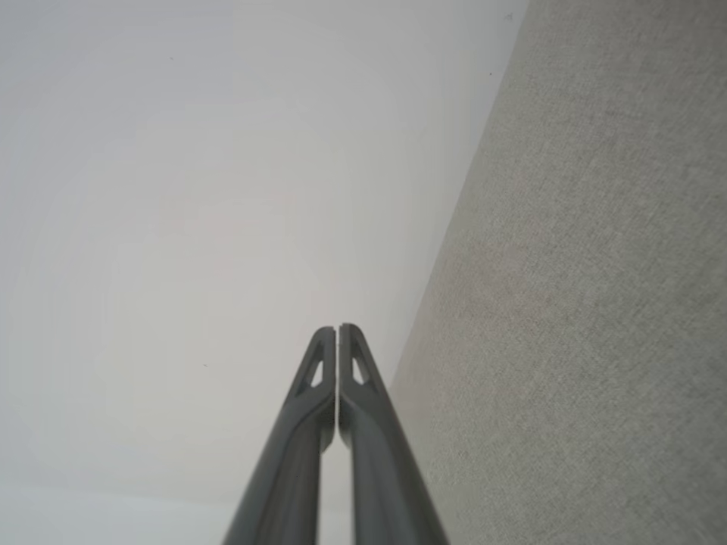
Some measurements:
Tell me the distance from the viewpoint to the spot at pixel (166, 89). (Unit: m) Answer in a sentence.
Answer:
It's about 0.480 m away.
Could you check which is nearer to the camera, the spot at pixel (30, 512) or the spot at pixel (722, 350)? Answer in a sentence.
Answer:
That's the spot at pixel (722, 350).
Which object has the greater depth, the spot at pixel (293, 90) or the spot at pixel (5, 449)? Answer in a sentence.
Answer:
The more distant is the spot at pixel (5, 449).
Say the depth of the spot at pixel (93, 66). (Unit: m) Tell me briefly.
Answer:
Approximately 0.453 m.
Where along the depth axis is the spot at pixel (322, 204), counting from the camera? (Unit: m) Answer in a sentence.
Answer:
The depth is 0.588 m.
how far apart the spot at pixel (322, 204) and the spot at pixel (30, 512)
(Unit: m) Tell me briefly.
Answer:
~1.059 m
